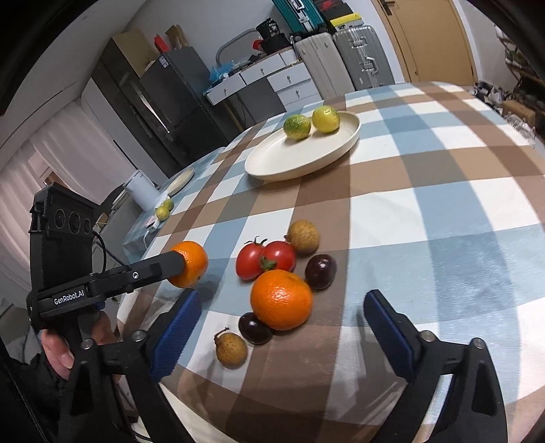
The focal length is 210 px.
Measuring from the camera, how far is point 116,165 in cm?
231.5

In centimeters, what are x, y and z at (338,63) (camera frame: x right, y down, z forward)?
(43.0, -130.9, 114.2)

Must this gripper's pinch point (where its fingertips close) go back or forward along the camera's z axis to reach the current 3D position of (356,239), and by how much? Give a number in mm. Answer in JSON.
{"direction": "forward", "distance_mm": 34}

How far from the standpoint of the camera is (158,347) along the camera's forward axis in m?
0.06

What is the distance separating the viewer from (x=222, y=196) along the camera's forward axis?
0.34 metres

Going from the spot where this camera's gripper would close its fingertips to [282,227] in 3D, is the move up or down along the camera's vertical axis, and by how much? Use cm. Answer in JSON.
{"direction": "up", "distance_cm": 4.5}

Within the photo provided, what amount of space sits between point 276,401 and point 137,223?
1.20m

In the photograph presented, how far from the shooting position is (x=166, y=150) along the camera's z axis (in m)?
2.23

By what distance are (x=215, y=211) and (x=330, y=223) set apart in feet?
0.66

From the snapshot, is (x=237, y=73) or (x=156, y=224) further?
(x=237, y=73)

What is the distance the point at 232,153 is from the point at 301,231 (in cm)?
43.2

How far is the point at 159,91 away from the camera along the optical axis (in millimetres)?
1497

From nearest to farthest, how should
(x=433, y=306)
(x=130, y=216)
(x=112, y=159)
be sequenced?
1. (x=433, y=306)
2. (x=130, y=216)
3. (x=112, y=159)

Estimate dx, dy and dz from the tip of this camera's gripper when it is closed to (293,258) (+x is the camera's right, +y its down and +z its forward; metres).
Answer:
(0.007, -0.018, 0.034)

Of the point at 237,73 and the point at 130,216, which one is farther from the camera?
the point at 237,73

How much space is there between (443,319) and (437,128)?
259 mm

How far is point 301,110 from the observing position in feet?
1.67

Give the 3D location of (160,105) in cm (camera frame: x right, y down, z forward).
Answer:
(-130.6, -140.3, 163.5)

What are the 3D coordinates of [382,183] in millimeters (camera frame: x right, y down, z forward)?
(100, -52, 189)

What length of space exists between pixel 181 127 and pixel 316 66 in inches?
59.34

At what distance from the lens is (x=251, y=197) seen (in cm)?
29.0

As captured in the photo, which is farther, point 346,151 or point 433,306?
point 346,151

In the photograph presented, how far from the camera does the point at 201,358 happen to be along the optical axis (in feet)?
0.50

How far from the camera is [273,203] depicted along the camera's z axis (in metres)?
0.25

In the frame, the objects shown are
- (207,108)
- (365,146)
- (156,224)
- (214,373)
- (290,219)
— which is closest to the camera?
(214,373)

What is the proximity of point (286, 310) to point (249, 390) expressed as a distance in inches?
2.77

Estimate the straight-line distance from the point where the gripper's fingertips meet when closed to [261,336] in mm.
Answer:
37
